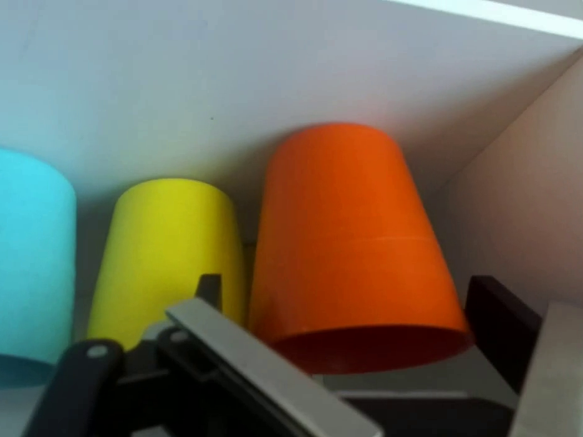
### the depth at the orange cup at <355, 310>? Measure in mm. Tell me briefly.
The orange cup at <355, 310> sits 139 mm from the camera.

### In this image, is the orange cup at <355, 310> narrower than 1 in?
No

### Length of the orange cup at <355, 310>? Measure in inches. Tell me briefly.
The maximum extent of the orange cup at <355, 310> is roughly 3.8 in.

